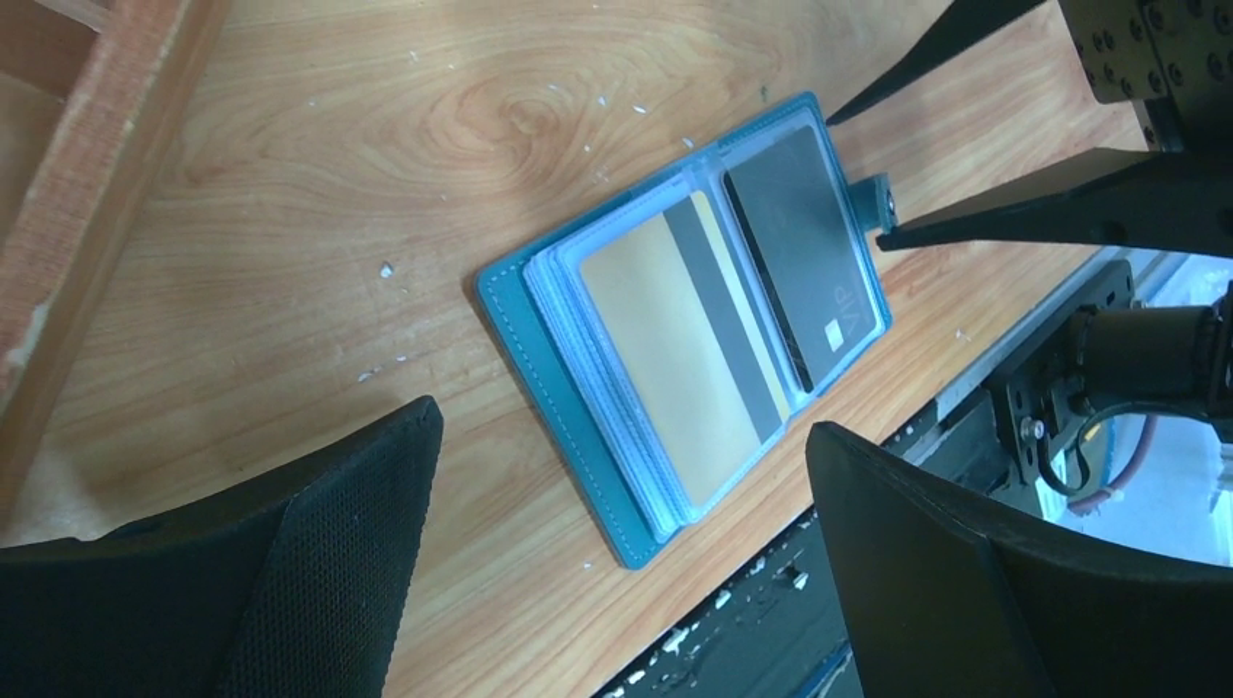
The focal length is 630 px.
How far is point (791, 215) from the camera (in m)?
0.224
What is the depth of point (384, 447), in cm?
11.8
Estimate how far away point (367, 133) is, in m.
0.151
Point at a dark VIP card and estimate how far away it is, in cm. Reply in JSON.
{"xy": [781, 188], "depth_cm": 22.1}
